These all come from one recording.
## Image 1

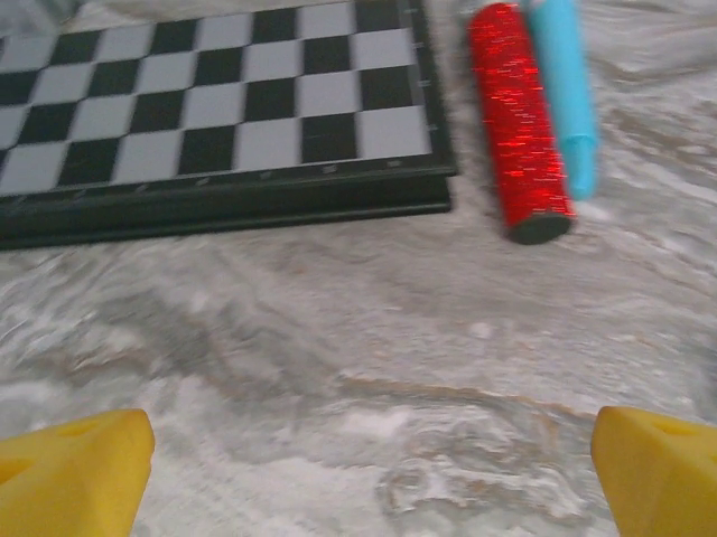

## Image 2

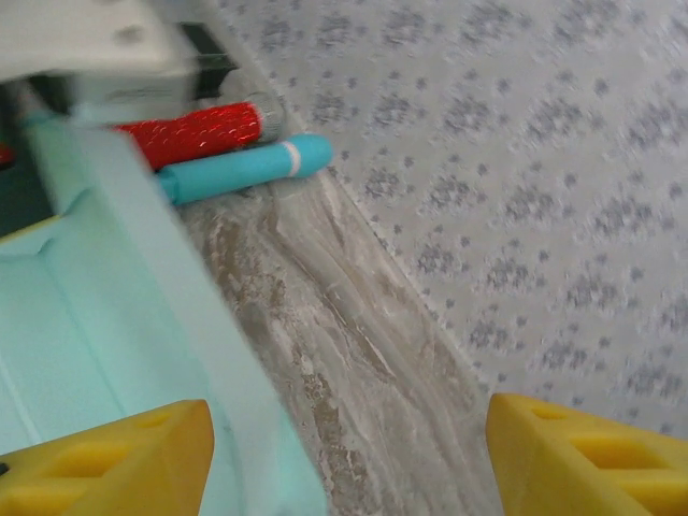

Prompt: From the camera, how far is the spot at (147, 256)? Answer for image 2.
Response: ~16.8 centimetres.

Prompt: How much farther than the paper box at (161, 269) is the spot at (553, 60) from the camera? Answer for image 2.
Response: ~22.1 centimetres.

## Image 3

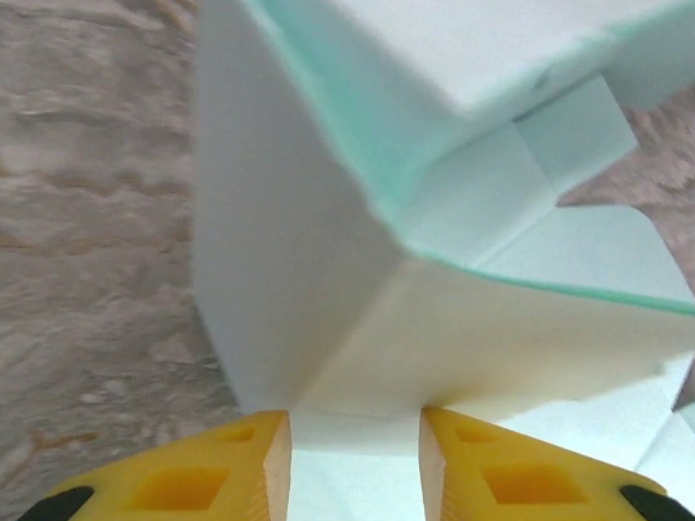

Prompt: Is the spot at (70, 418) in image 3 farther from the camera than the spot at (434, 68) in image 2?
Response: No.

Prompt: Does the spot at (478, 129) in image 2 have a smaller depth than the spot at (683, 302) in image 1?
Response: No.

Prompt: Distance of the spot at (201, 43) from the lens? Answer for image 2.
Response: ~40.7 centimetres.

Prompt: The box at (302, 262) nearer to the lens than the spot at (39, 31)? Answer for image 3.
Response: Yes.

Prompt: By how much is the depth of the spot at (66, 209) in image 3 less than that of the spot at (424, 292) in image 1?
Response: 14.6 centimetres.

